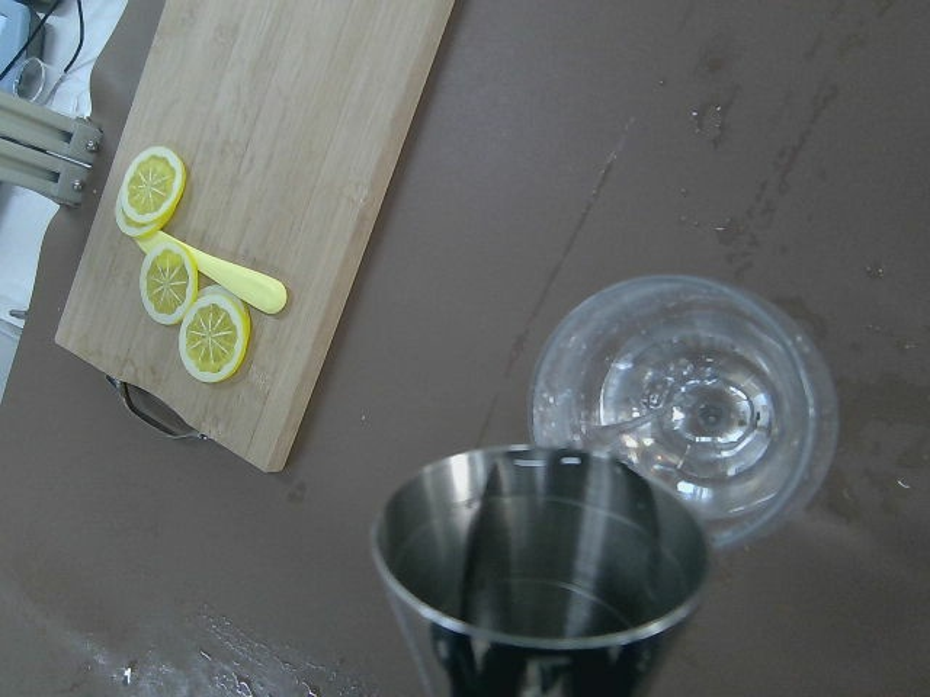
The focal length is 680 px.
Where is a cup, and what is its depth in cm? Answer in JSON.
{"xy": [544, 572], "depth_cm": 20.7}
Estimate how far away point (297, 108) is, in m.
0.440
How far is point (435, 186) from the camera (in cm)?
40.9
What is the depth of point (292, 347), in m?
0.425
